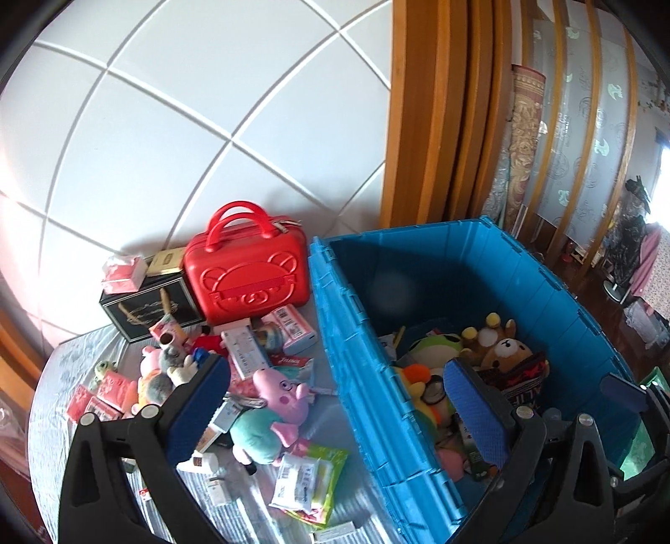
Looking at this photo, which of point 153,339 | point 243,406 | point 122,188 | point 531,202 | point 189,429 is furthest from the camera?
point 531,202

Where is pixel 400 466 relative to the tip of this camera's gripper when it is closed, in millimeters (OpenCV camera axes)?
(64, 140, 65)

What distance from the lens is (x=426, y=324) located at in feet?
2.161

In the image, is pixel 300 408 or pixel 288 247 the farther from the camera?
pixel 288 247

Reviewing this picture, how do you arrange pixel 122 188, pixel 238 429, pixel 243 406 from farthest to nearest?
pixel 122 188 > pixel 243 406 > pixel 238 429

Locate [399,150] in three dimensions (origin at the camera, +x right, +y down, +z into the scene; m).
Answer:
(0.185, -0.375, 0.645)

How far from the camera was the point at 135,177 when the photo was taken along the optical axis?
46.6cm

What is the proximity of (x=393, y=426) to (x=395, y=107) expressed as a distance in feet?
2.385

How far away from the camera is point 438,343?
501 mm

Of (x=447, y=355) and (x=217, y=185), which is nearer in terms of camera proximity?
(x=447, y=355)

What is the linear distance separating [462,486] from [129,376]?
814mm

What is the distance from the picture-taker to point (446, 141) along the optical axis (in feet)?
2.075

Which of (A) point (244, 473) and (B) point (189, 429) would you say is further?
(A) point (244, 473)

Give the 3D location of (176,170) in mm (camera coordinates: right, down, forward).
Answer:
(-400, -285, 517)

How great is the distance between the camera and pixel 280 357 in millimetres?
569

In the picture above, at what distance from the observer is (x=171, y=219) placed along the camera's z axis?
1.926 ft

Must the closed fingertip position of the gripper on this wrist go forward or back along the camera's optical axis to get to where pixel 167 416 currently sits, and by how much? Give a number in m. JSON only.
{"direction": "back", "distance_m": 0.065}

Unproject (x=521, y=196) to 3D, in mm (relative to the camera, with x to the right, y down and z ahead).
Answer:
(889, -412, 939)

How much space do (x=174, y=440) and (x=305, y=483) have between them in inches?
15.59

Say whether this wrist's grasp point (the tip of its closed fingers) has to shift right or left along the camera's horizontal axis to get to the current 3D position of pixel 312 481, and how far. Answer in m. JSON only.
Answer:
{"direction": "left", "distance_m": 0.038}

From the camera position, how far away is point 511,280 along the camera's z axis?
456 mm

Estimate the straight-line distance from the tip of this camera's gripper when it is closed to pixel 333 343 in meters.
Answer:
0.268

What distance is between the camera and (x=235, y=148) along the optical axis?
0.558m

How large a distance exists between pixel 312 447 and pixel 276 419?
88 millimetres

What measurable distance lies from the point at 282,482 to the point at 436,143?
906 millimetres

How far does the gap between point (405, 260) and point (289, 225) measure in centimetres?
28.3

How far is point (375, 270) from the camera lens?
0.503 meters
